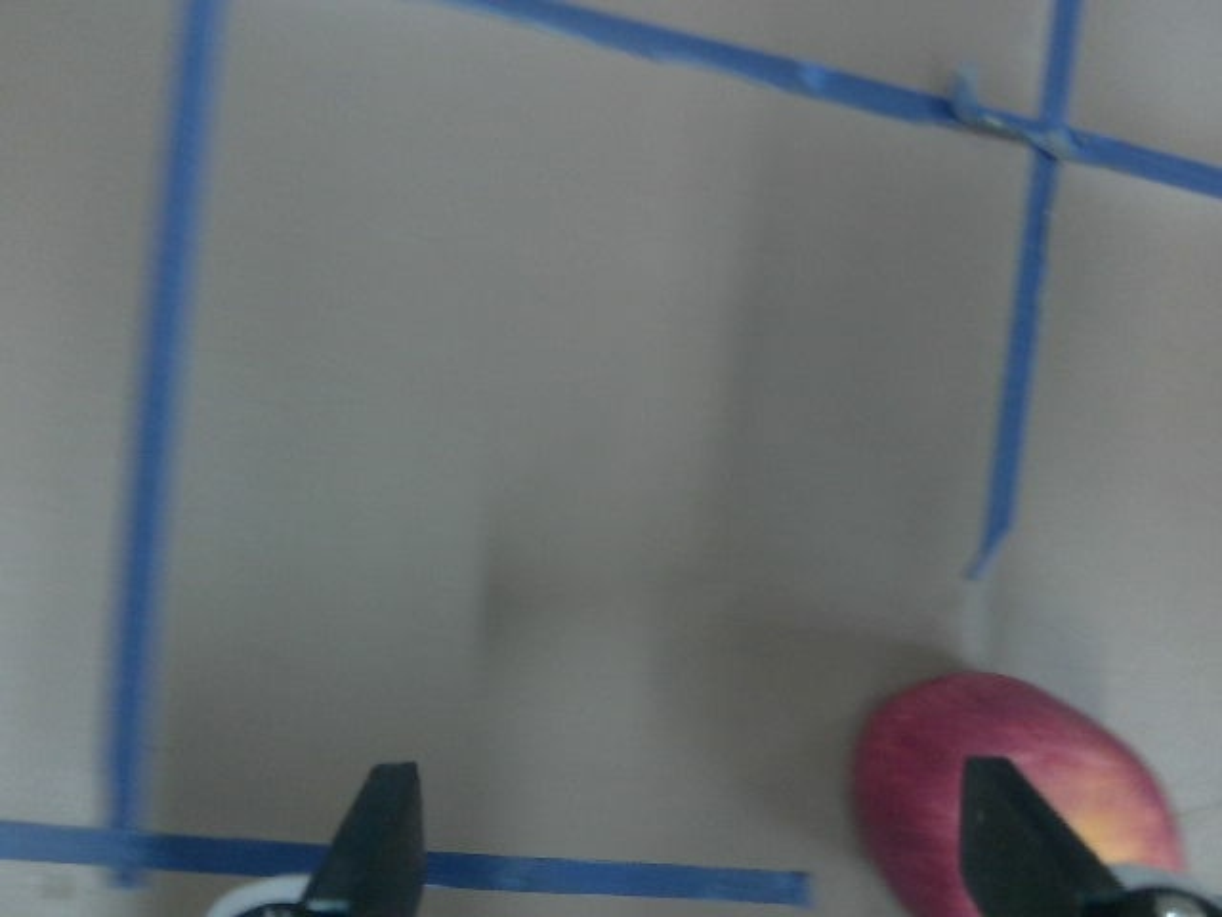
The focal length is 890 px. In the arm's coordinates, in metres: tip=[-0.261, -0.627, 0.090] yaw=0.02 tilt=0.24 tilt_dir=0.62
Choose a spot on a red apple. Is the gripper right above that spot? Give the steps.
Red apple: pixel (944, 721)
Spot straight below the gripper: (598, 669)
Offset right in the image ~ 0.095 m
Offset up in the image ~ -0.016 m
Image right, in the arm's axes = (cos(yaw), sin(yaw)) = (cos(0.02), sin(0.02)) = (1.000, 0.020)
Image up, in the arm's axes = (-sin(yaw), cos(yaw)) = (-0.020, 1.000)
Move = offset right * image right + offset up * image up = 0.095 * (1.000, 0.020) + (-0.016) * (-0.020, 1.000) = (0.095, -0.014) m
New position = tip + move = (-0.261, -0.627) + (0.095, -0.014) = (-0.166, -0.641) m
Length of the move = sqrt(0.095**2 + (-0.014)**2) = 0.096 m
Lined up (within 0.02 m)? 0.096 >= 0.02, so no
